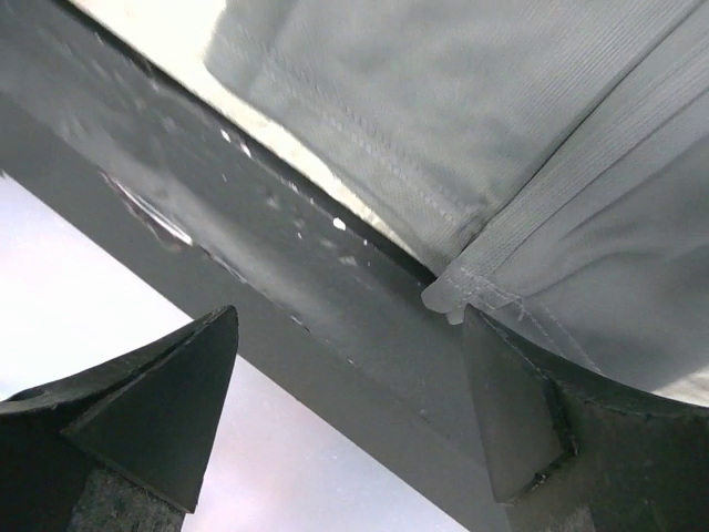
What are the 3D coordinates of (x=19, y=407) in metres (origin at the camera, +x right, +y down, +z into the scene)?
(-0.052, 0.022, 0.065)

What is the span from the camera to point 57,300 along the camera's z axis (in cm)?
32.1

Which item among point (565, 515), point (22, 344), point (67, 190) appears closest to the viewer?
point (565, 515)

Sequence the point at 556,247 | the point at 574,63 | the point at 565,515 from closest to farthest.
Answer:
the point at 565,515 → the point at 574,63 → the point at 556,247

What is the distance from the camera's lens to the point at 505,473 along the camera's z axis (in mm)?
103

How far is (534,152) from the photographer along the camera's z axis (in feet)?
0.467

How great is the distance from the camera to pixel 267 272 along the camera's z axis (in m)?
0.220

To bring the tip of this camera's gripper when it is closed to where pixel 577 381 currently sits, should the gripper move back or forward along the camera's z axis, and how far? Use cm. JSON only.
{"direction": "back", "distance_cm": 6.6}

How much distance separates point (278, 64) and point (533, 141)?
0.321 feet

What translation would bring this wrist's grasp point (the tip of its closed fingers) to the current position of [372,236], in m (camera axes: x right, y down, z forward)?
(0.009, -0.030, 0.034)

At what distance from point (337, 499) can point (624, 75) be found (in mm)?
283

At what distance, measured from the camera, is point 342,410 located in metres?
0.245

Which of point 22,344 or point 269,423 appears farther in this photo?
point 22,344

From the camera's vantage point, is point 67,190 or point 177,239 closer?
point 177,239

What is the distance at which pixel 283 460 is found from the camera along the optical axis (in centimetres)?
29.5

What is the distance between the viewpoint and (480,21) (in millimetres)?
131

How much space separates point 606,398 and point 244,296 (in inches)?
7.59

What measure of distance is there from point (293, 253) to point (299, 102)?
0.069 m

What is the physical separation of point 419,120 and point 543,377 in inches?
3.95

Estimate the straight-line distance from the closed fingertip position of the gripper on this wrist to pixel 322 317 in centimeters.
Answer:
7.1

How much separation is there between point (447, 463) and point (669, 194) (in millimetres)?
168

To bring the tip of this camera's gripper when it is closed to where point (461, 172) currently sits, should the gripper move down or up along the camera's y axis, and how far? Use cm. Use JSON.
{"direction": "up", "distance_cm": 5.1}

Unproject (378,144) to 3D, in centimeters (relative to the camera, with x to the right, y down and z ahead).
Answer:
(0.6, -4.5, 16.4)

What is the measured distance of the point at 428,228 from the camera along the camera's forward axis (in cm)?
17.2

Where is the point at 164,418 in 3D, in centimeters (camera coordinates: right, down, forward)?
(-4.4, 3.4, 9.6)

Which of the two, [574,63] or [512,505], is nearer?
[512,505]

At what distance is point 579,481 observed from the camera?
0.222 feet
